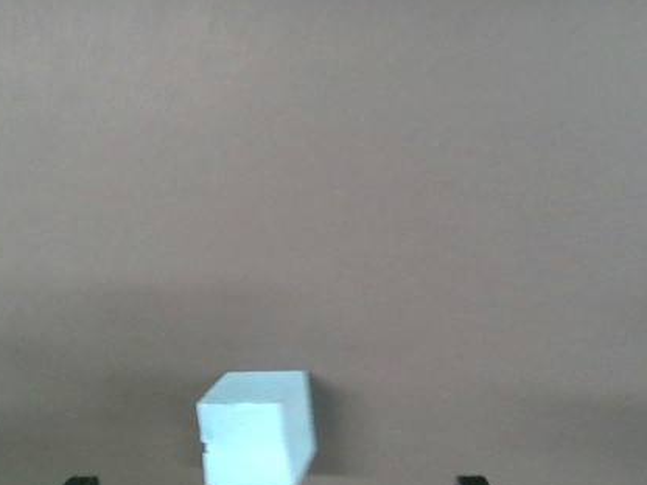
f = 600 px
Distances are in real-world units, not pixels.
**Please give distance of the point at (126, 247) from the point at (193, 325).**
about 7.1 centimeters

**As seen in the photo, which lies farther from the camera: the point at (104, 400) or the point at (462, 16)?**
the point at (104, 400)

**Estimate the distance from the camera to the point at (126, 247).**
about 41.5 centimeters

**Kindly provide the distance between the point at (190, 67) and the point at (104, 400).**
about 24.7 centimeters

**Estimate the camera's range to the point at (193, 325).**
about 41.7 centimeters

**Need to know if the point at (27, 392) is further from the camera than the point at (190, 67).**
yes

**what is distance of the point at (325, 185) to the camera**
about 38.6 centimeters

